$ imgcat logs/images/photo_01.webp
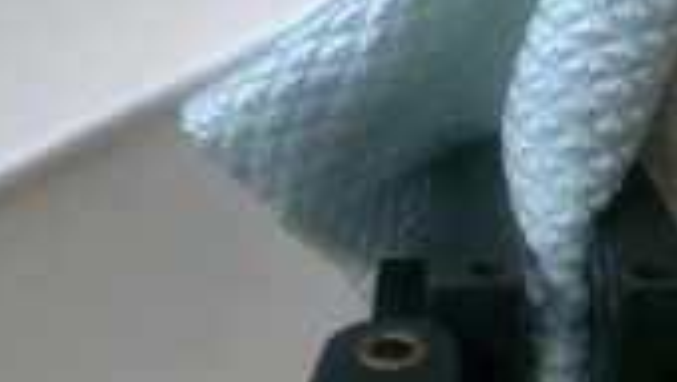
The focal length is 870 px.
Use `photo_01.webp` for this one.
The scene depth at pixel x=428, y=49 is 91 millimeters.
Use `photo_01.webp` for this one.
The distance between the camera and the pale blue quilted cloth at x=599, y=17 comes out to 83 millimeters.
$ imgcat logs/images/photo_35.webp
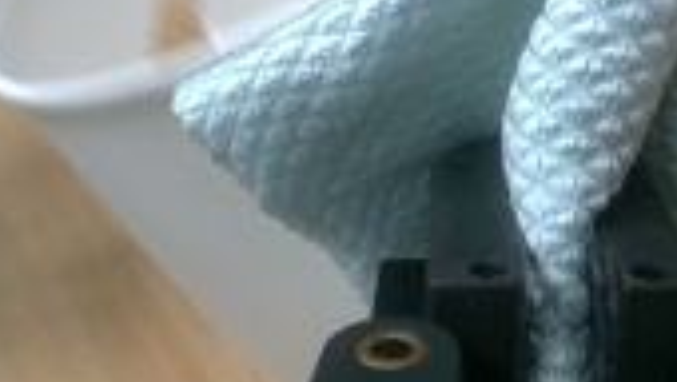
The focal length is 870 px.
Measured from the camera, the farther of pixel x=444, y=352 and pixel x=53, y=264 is pixel x=53, y=264.
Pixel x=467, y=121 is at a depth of 97 millimeters.
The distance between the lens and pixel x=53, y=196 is 385 millimeters.
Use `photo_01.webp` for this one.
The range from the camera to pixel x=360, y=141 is 95 millimeters.
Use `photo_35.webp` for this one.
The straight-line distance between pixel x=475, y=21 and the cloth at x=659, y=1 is 19 millimeters.
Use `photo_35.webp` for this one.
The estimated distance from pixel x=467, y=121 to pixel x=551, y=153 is 14 millimeters.
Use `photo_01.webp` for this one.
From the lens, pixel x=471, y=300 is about 76 millimeters away.
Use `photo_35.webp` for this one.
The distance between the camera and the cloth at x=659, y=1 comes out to 79 millimeters.
